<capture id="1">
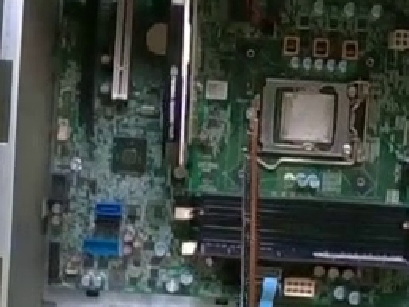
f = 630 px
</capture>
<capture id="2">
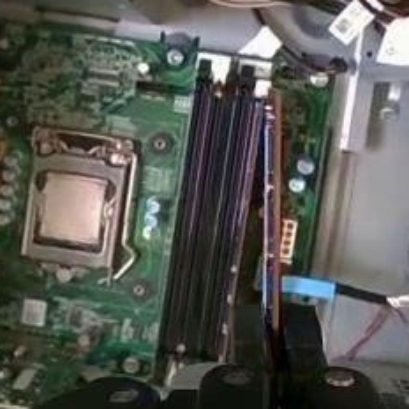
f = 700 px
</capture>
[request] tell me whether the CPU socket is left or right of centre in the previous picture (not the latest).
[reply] right
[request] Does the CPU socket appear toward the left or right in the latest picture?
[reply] left
